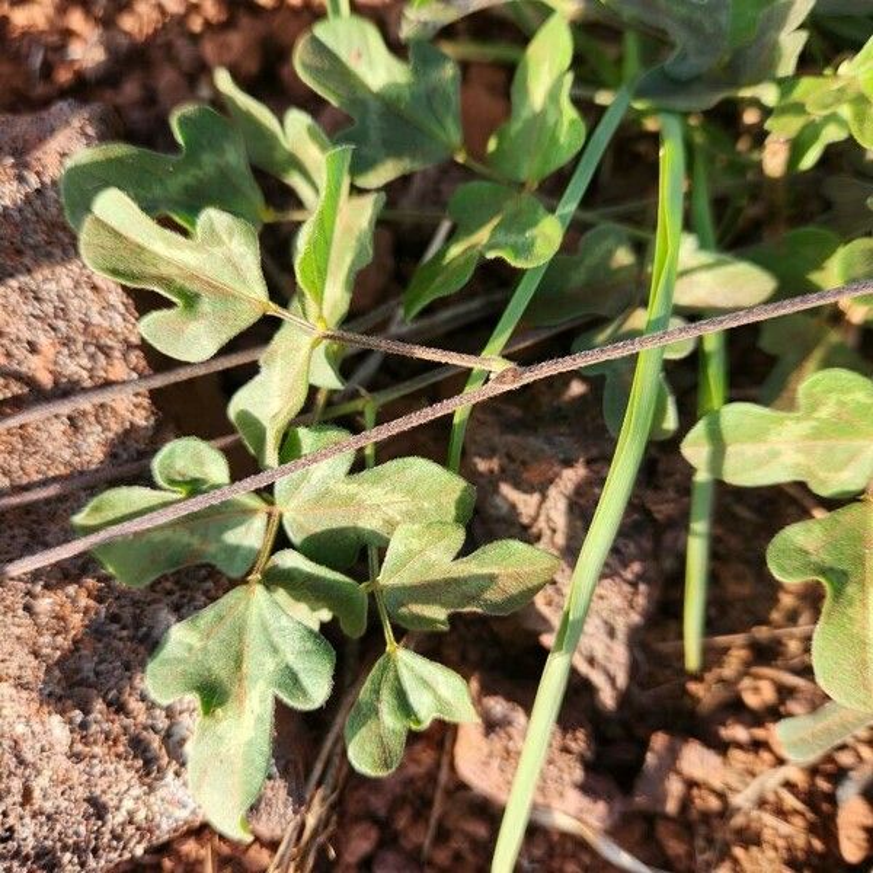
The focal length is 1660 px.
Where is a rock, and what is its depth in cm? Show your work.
Pixel: (559, 505)
Opposite edges: (521, 392), (626, 688)
Size in pixels = √((626 − 521)² + (688 − 392)²) = 314 px
Physical size ≈ 5.4 cm
Depth = focal length × physical size / size in pixels = 1660 × 5.4 / 314 = 28.5 cm
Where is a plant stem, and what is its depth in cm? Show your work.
Pixel: (603, 511)
Opposite edges: (509, 872), (678, 121)
Size in pixels = √((678 − 509)² + (872 − 121)²) = 770 px
Physical size ≈ 11.9 cm
Depth = focal length × physical size / size in pixels = 1660 × 11.9 / 770 = 25.7 cm
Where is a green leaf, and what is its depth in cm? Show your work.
Pixel: (239, 693)
Opposite edges: (216, 827), (256, 585)
Size in pixels = √((256 − 216)² + (827 − 585)²) = 245 px
Physical size ≈ 3.6 cm
Depth = focal length × physical size / size in pixels = 1660 × 3.6 / 245 = 24.4 cm
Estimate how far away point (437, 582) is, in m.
0.250
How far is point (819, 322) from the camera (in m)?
0.283
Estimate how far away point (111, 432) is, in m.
0.274
